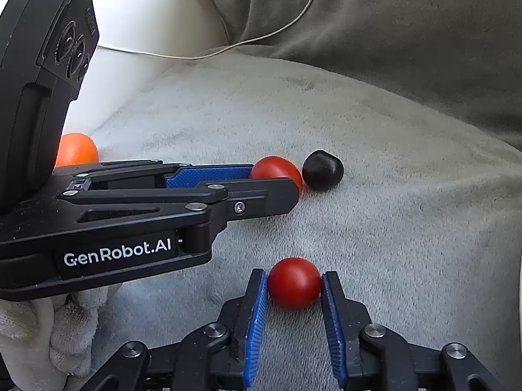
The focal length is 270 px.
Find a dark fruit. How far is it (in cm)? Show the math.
Pixel: (322, 170)
Endpoints: (304, 162), (339, 181)
Size in the image = √((339 - 304)² + (181 - 162)²) = 40 px
Actual size ≈ 2.4 cm
Depth = focal length × actual size / size in the image = 270 × 2.4 / 40 = 16.2 cm
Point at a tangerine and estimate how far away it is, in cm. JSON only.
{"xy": [76, 150], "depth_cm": 19.9}
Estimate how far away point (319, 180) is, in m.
0.160
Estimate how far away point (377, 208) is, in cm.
15.2
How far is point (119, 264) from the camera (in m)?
0.070
